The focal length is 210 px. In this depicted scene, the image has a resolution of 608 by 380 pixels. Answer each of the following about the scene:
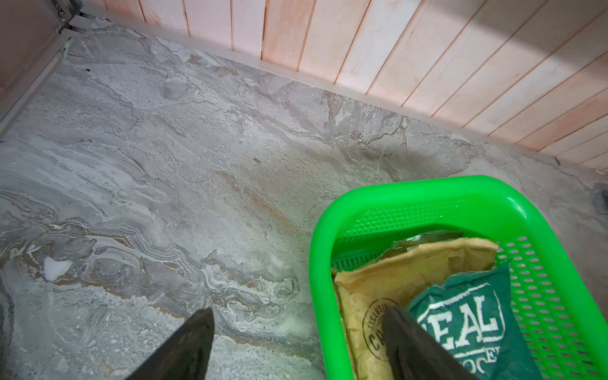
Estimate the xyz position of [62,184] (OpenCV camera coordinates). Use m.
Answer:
(-0.237, -0.009, 0.213)

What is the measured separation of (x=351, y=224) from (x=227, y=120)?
0.663ft

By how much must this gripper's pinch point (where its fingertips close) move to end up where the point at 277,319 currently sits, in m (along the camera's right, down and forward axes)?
(-0.022, 0.068, 0.121)

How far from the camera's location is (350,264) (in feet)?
0.815

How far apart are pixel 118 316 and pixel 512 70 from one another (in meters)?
0.585

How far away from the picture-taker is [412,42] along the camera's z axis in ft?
1.037

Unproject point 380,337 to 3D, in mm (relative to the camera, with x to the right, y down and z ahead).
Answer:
(68, 111, 176)

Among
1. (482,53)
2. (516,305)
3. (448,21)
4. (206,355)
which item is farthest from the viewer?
(482,53)

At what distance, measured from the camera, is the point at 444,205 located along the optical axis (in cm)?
22.5

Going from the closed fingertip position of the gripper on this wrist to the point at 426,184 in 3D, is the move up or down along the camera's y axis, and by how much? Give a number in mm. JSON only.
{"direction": "up", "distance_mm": 59}

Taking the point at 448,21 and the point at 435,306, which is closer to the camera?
the point at 435,306

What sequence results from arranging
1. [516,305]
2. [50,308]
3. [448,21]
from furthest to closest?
[448,21] → [516,305] → [50,308]

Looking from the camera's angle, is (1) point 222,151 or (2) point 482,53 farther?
(2) point 482,53

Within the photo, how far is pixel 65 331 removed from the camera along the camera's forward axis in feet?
0.580

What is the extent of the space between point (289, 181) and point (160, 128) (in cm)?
16.8

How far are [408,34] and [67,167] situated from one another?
0.449 metres

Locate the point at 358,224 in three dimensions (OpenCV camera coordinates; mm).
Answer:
(59, 28, 210)

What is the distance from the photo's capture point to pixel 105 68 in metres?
0.268

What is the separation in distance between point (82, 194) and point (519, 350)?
0.462 m

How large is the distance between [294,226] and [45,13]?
40.8cm

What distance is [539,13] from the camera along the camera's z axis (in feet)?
0.893

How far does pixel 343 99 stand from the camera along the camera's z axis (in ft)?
1.131

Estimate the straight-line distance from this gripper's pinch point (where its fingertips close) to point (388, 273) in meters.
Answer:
0.134

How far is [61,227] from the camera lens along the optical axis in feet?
0.659

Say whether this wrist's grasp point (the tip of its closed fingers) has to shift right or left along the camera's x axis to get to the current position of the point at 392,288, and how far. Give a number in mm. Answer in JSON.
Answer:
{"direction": "right", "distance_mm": 85}

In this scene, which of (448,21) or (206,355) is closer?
(206,355)

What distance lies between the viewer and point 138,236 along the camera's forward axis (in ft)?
0.698
